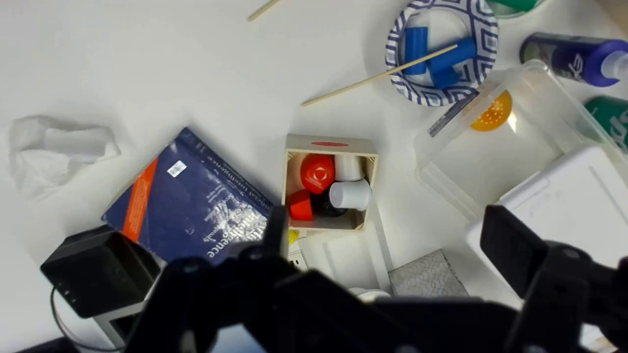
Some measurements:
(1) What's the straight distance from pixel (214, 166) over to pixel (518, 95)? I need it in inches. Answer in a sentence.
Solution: The estimated distance from pixel (518, 95) to pixel (214, 166) is 18.3 inches.
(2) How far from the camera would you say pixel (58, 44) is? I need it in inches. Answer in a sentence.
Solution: The distance from the camera to pixel (58, 44) is 19.4 inches.
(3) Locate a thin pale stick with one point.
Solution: (354, 86)
